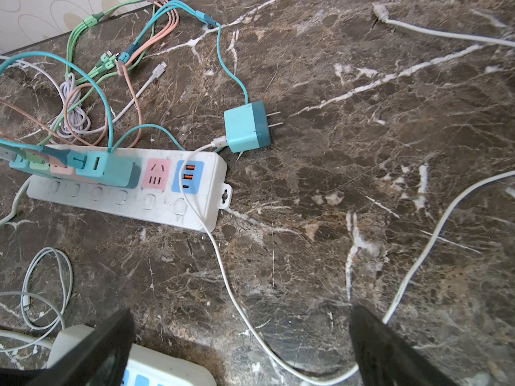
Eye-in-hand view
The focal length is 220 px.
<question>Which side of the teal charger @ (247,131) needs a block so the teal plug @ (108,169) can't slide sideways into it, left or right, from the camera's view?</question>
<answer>left</answer>
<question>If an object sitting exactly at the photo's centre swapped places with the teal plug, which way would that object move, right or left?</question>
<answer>left</answer>
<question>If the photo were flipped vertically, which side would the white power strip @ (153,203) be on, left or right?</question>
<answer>left</answer>
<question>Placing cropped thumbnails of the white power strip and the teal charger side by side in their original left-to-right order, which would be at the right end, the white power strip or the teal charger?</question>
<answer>the teal charger</answer>
